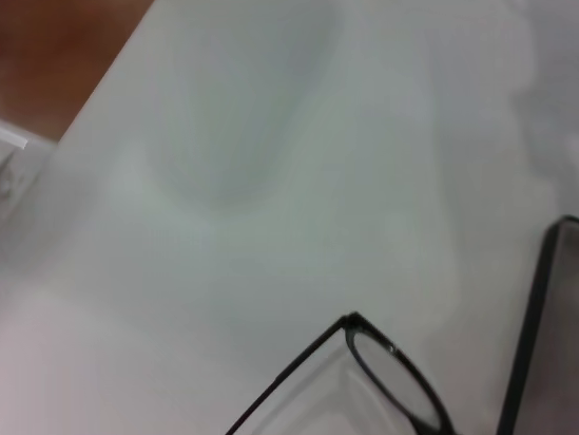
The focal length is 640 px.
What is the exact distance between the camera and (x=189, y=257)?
1.151ft

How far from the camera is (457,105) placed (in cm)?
39.5

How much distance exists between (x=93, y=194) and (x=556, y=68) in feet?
0.963

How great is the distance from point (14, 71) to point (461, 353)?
0.748m

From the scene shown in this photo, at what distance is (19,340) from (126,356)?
0.177 ft

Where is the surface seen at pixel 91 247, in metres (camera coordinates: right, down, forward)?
(-0.108, 0.016, 0.348)

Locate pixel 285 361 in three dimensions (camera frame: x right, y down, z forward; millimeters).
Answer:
(-2, 76, 336)

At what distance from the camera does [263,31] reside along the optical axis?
408 millimetres

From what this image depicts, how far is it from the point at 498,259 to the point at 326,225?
0.322 feet

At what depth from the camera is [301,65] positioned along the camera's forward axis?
401mm

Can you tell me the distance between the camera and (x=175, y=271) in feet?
1.139

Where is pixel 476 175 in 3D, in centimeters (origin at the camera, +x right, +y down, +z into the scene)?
(10.9, -2.4, 37.7)

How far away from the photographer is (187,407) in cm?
32.4

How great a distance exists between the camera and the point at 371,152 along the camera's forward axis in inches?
15.01

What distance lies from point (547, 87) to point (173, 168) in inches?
9.28

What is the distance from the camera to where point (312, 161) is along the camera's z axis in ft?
1.238

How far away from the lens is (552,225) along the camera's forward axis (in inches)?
14.42

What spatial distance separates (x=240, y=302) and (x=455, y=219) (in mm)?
131
